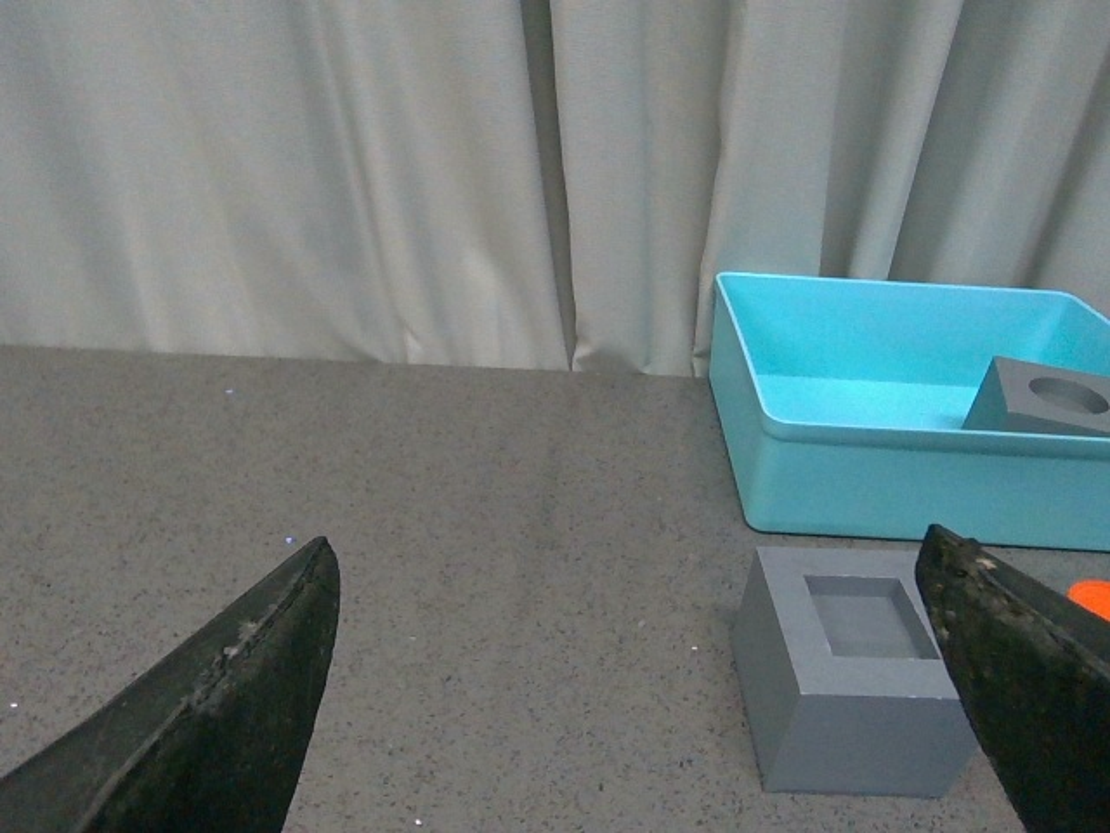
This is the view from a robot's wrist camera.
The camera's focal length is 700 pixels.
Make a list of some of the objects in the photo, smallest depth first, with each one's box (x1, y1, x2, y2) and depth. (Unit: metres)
dark gray block: [732, 547, 975, 797]; 0.297 m
dark gray block: [963, 357, 1110, 436]; 0.506 m
white curtain: [0, 0, 1110, 375]; 0.578 m
blue plastic bin: [709, 272, 1110, 550]; 0.641 m

